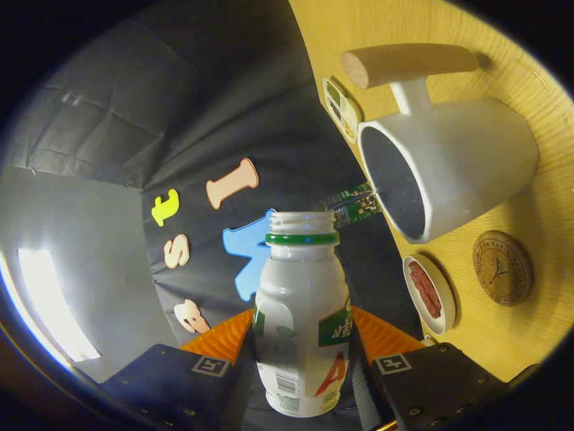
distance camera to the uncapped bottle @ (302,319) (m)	0.09
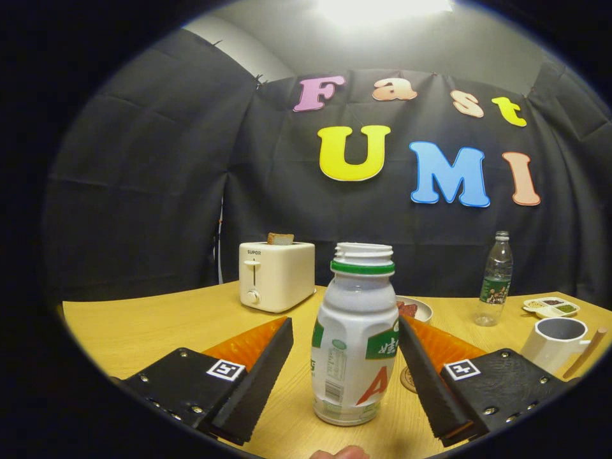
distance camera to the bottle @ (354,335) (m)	0.10
